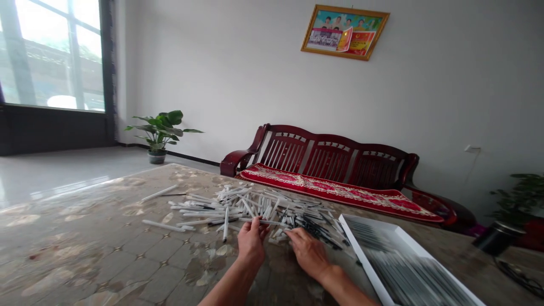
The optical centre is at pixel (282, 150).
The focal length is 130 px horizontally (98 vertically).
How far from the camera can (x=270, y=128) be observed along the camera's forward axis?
1501mm

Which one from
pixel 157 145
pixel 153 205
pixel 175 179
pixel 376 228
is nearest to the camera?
pixel 153 205

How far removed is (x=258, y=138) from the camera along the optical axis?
150.2 cm

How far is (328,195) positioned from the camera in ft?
3.253

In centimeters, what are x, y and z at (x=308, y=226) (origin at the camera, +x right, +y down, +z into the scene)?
(9.2, 36.1, 48.1)

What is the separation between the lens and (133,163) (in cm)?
164.5

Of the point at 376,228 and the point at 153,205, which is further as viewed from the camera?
the point at 376,228

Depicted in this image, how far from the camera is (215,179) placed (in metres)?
0.692

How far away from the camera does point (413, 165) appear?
4.685 feet

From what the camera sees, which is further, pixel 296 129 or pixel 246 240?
pixel 296 129

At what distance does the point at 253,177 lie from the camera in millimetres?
1052

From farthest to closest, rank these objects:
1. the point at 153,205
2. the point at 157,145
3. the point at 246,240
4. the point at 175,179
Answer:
1. the point at 157,145
2. the point at 175,179
3. the point at 153,205
4. the point at 246,240

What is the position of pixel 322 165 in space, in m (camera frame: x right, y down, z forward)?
(0.447, 0.210, 1.483)

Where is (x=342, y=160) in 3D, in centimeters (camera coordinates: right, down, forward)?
(66.4, 14.3, 149.0)

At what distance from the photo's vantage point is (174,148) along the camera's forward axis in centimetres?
168.6

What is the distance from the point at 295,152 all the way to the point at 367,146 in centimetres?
79.5

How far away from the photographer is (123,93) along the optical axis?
5.537 ft

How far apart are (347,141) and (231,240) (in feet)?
4.855

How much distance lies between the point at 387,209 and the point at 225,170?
4.157ft

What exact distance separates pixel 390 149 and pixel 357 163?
1.399 ft

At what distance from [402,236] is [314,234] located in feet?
1.231

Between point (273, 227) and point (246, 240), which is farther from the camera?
point (273, 227)

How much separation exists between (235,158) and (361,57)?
166.1 centimetres
